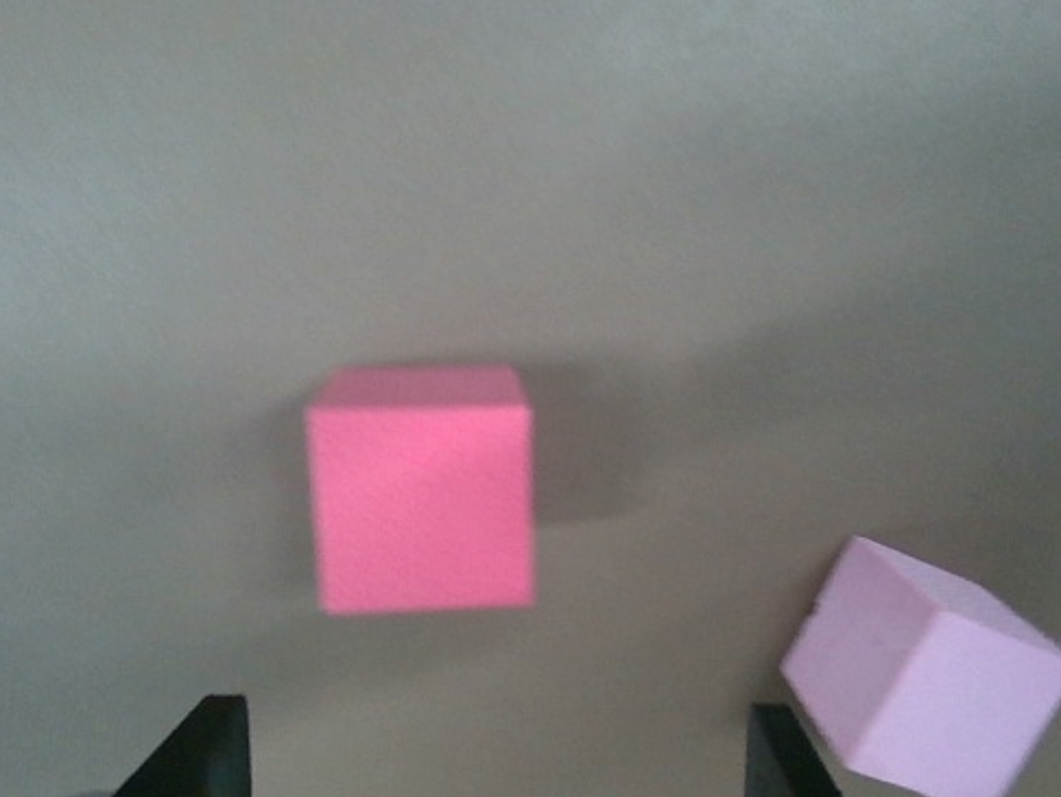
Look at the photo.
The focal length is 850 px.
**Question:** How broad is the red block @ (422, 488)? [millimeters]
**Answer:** 60 millimeters

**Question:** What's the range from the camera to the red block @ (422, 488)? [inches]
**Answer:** 9.1 inches

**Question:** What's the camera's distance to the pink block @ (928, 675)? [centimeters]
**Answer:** 26.1 centimeters

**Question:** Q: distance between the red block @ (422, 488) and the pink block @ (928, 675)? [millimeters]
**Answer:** 167 millimeters

